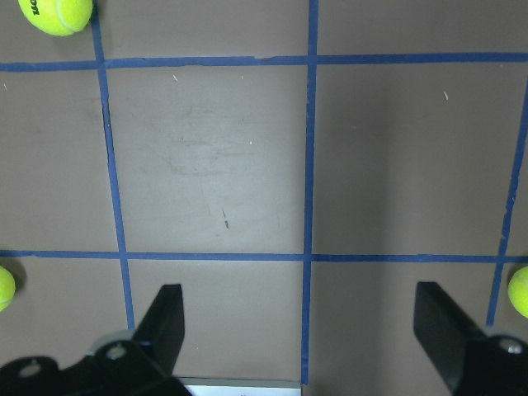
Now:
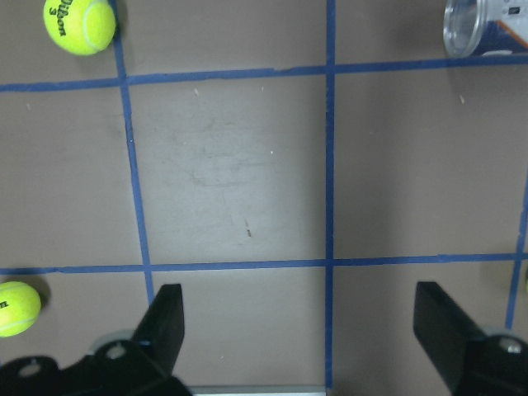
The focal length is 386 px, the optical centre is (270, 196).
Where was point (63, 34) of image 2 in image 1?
[36, 13]
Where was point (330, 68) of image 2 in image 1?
[312, 59]
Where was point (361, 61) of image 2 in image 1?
[344, 52]
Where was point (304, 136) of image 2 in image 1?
[284, 127]
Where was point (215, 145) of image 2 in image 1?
[194, 133]
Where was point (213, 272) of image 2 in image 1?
[189, 262]
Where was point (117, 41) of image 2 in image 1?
[95, 23]
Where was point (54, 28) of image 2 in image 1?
[26, 6]
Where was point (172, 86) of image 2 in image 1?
[150, 71]
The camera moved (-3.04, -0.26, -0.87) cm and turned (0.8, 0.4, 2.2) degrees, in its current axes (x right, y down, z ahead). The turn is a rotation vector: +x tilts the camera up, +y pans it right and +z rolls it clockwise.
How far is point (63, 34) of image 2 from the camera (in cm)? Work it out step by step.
In image 1: (36, 13)
Lens distortion: small
Without the rotation = (36, 13) rotated by (-0.8, -0.4, -2.2) degrees = (27, 28)
Disparity in x = 27 - 63 = -36 px
Pixels from centre = 27 - 270 = -243 px
Depth = (focal length × move right - pixels from centre × move ahead) / disparity = (386 × (-3.04) - (-243) × (-0.87)) / (-36) = (-1173.44 - 211.41) / (-36) = -1384.85 / (-36) = 38.5 cm
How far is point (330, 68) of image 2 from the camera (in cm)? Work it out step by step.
In image 1: (312, 59)
Lens distortion: small
Without the rotation = (312, 59) rotated by (-0.8, -0.4, -2.2) degrees = (304, 64)
Disparity in x = 304 - 330 = -26 px
Pixels from centre = 304 - 270 = 34 px
Depth = (focal length × move right - pixels from centre × move ahead) / disparity = (386 × (-3.04) - 34 × (-0.87)) / (-26) = (-1173.44 - (-29.58)) / (-26) = -1143.86 / (-26) = 44.0 cm
